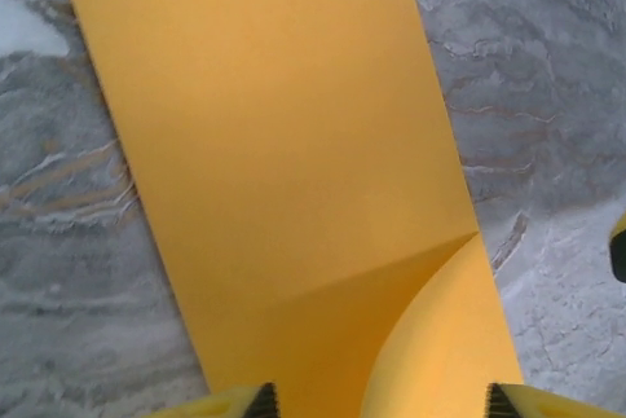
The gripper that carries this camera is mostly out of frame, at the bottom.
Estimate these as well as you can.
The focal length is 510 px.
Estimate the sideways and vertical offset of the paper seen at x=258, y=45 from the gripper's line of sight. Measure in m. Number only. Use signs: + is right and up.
-0.031, 0.057
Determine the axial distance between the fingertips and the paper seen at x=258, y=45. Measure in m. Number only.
0.065
